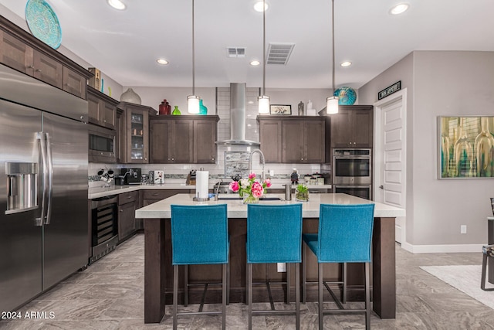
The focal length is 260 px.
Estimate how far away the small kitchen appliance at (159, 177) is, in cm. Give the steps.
Opposite edges: (159, 170), (159, 184)
Actual size: about 29.3 cm
Apparent size = 184 - 170 = 14 px
Depth = focal length * actual size / apparent size = 260 * 29.3 / 14 = 544.1 cm
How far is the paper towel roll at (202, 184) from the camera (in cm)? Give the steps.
Opposite edges: (202, 170), (202, 199)
Actual size: about 27.4 cm
Apparent size = 199 - 170 = 29 px
Depth = focal length * actual size / apparent size = 260 * 27.4 / 29 = 245.7 cm
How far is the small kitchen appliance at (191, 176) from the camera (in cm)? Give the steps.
Opposite edges: (191, 169), (190, 185)
Actual size: about 31.1 cm
Apparent size = sqrt((191 - 190)^2 + (185 - 169)^2) = 16 px
Depth = focal length * actual size / apparent size = 260 * 31.1 / 16 = 505.4 cm
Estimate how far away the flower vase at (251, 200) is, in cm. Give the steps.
Opposite edges: (243, 200), (259, 199)
Actual size: about 15.3 cm
Apparent size = sqrt((259 - 243)^2 + (200 - 199)^2) = 16 px
Depth = focal length * actual size / apparent size = 260 * 15.3 / 16 = 248.6 cm
